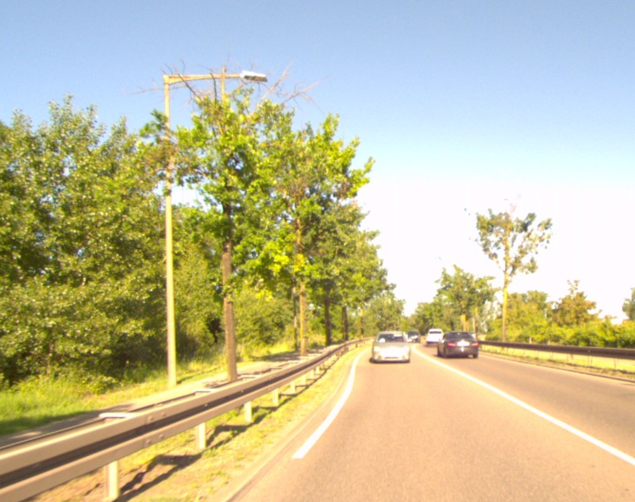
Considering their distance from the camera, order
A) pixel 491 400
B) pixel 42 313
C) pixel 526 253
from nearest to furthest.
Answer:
pixel 491 400 → pixel 42 313 → pixel 526 253

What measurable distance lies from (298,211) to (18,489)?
17111 mm

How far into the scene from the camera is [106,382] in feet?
48.9

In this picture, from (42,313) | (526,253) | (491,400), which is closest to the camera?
(491,400)

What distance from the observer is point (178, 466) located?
6637 millimetres

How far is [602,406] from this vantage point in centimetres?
958

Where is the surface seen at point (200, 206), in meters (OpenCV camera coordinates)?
(-1.61, -0.62, 8.95)

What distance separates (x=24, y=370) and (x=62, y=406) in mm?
2112

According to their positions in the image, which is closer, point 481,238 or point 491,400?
point 491,400

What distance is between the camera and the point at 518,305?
63.0m

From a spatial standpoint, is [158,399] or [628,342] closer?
[158,399]

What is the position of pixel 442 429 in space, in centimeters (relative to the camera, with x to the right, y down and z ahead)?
(203, 283, 831)

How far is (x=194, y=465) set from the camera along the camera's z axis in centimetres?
659

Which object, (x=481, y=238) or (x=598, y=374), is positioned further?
(x=481, y=238)

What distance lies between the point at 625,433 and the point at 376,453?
12.3 ft

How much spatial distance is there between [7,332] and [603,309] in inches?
1377

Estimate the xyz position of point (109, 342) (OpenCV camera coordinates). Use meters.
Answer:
(-4.97, 2.37, 14.95)

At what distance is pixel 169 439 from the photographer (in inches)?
209

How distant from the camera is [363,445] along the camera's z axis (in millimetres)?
7533

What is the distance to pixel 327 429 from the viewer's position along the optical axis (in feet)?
29.2

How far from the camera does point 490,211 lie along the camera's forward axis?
32.6 metres

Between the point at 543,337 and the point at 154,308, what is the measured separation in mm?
25849

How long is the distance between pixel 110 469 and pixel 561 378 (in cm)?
1411
